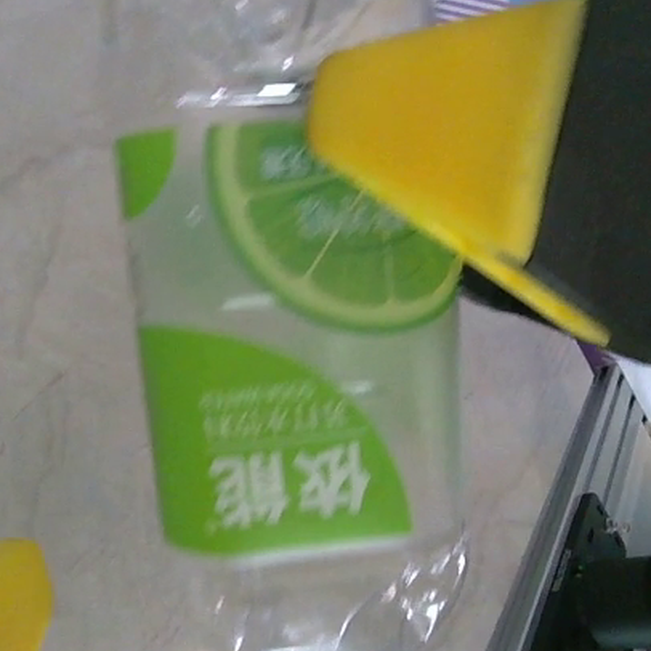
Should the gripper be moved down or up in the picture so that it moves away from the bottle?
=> down
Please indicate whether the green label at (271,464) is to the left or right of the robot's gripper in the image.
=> left
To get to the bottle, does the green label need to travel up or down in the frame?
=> up
